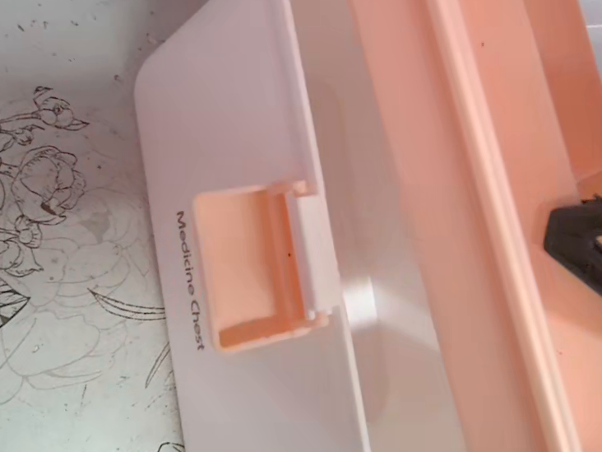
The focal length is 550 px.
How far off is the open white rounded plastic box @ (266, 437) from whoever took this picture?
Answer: 0.201 m
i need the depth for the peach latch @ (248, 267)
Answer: 0.169 m
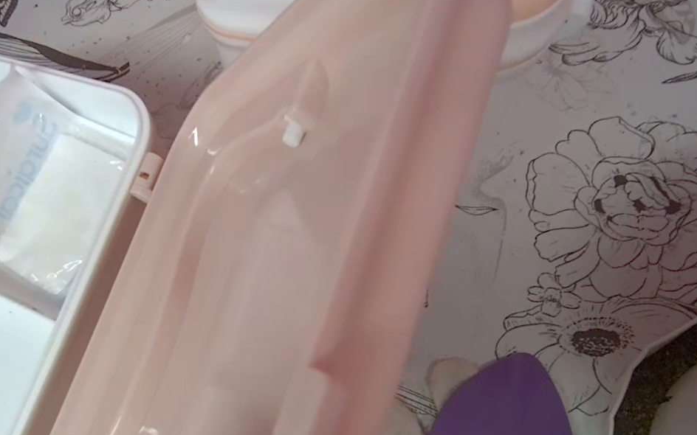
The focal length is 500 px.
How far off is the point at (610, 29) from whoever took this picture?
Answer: 0.392 m
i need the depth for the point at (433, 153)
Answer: 0.088 m
